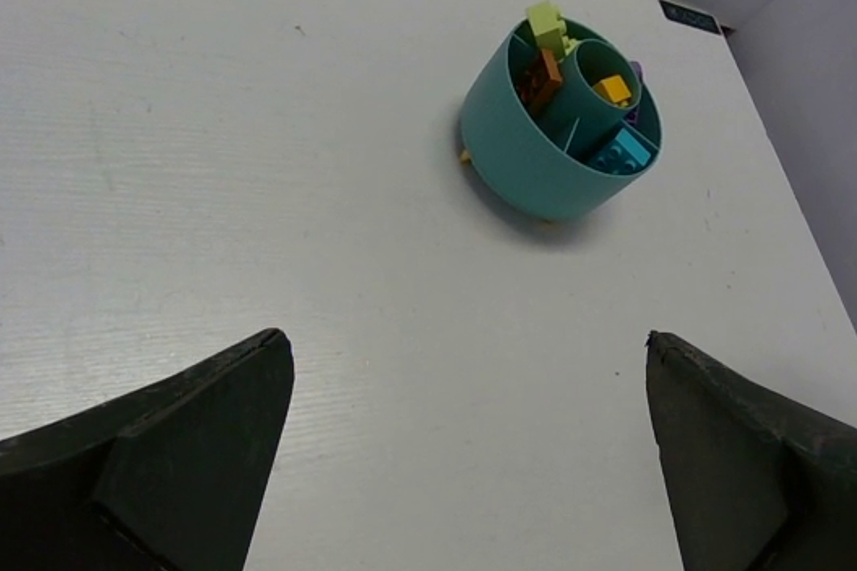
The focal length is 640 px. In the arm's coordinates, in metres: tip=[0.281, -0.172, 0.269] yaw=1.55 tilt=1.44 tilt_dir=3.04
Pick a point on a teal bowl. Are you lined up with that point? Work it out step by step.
Teal bowl: pixel (528, 166)
Where the gripper would land if lowered straight down: (234, 512)
Offset right in the picture ≈ 0.146 m
Offset up in the picture ≈ 0.247 m
Picture right, in the arm's axes = (cos(yaw), sin(yaw)) = (cos(1.55), sin(1.55)) = (0.021, 1.000)
Picture up, in the arm's axes = (-sin(yaw), cos(yaw)) = (-1.000, 0.021)
Move = offset right * picture right + offset up * picture up = 0.146 * (0.021, 1.000) + 0.247 * (-1.000, 0.021) = (-0.244, 0.151) m
Goal = tip + move = (0.281, -0.172) + (-0.244, 0.151) = (0.037, -0.021) m
Length of the move = sqrt((-0.244)^2 + 0.151^2) = 0.287 m
Lined up (within 0.02 m)? 0.287 >= 0.02, so no
